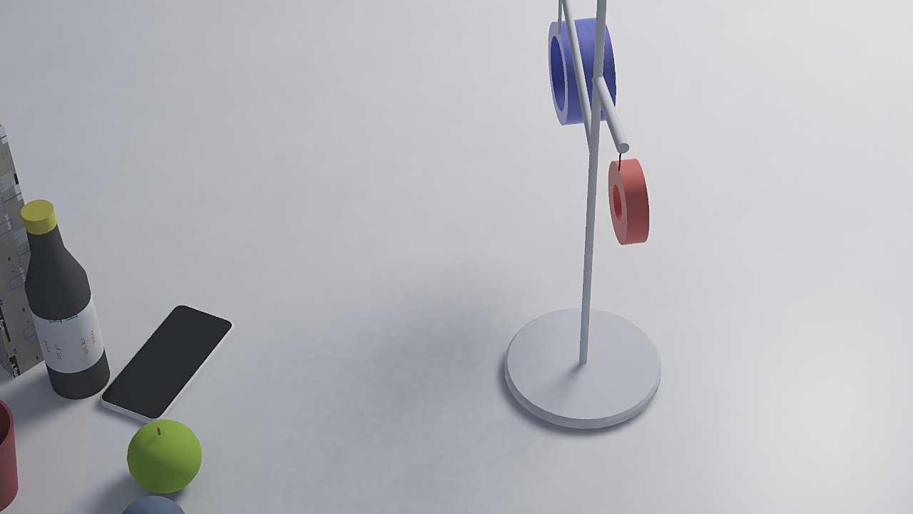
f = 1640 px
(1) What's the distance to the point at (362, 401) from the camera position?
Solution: 1.66 m.
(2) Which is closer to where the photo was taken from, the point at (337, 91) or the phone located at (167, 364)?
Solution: The phone located at (167, 364).
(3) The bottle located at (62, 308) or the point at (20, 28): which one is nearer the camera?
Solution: The bottle located at (62, 308).
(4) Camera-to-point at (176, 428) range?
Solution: 1.55 m.
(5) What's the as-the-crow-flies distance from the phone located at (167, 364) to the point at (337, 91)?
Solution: 0.49 m.
